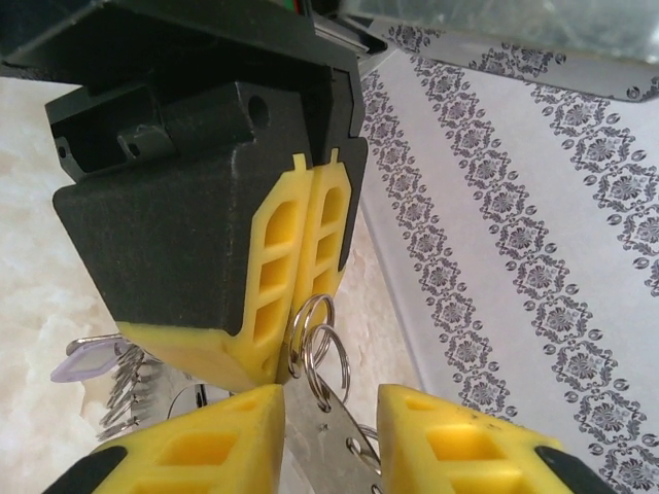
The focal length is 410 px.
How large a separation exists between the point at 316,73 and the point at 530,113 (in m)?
0.60

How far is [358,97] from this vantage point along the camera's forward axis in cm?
10.1

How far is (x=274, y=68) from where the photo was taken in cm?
7.8

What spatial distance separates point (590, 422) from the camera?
47.8cm

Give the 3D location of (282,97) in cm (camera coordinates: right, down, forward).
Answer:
(-0.9, -3.1, 8.0)

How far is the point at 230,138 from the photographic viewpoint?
0.07 meters

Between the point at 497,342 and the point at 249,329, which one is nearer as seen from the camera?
the point at 249,329

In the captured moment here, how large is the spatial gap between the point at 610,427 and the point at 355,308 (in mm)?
329

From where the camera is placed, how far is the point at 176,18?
5.2cm

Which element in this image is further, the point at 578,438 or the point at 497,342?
the point at 497,342

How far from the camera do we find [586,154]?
529 mm

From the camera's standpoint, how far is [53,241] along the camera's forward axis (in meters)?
0.30

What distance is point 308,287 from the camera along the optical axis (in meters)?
0.10

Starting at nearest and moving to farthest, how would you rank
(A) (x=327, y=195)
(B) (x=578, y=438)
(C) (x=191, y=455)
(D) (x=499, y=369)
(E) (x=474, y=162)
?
(C) (x=191, y=455)
(A) (x=327, y=195)
(B) (x=578, y=438)
(D) (x=499, y=369)
(E) (x=474, y=162)

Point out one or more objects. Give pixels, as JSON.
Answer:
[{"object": "pale purple tag", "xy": [88, 362]}]

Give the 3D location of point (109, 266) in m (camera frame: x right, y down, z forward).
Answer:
(-0.050, 0.003, 0.091)

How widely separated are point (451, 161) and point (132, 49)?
648mm

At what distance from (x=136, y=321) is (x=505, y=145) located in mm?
620
